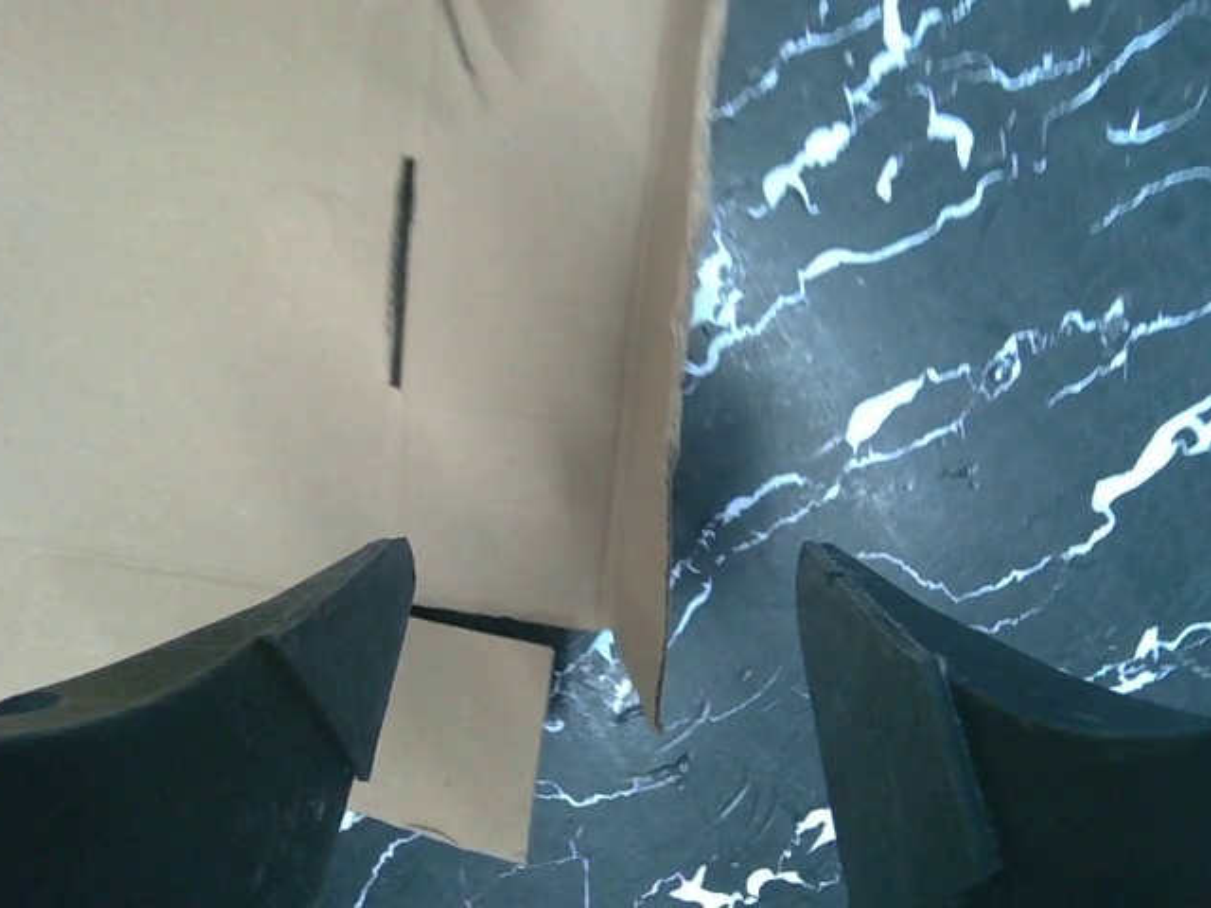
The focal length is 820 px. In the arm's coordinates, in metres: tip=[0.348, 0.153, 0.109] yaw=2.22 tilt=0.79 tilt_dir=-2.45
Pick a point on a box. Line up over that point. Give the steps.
Box: at (123, 284)
Where the gripper would land: (622, 498)
Offset right in the image ≈ -0.145 m
Offset up in the image ≈ 0.064 m
Image right, in the arm's axes = (cos(yaw), sin(yaw)) = (cos(2.22), sin(2.22)) = (-0.605, 0.797)
Image up, in the arm's axes = (-sin(yaw), cos(yaw)) = (-0.797, -0.605)
Move = offset right × image right + offset up × image up = -0.145 × (-0.605, 0.797) + 0.064 × (-0.797, -0.605) = (0.037, -0.154) m
Target = tip + move = (0.348, 0.153) + (0.037, -0.154) = (0.385, -0.001) m
Distance to move = √(0.037² + (-0.154)²) = 0.158 m
Lined up already (within 0.02 m)? 0.158 ≥ 0.02, so no
